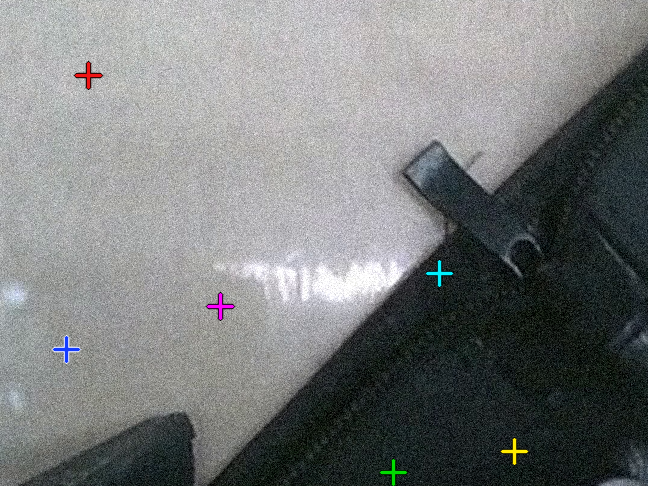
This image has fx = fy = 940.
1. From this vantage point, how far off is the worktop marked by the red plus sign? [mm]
159mm
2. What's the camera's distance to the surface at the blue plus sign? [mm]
154mm
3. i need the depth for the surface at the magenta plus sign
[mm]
158mm
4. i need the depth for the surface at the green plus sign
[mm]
153mm
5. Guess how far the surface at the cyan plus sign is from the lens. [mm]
160mm
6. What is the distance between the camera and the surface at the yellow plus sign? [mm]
155mm
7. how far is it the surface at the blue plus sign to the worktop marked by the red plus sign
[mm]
43mm
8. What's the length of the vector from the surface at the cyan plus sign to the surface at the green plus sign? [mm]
34mm
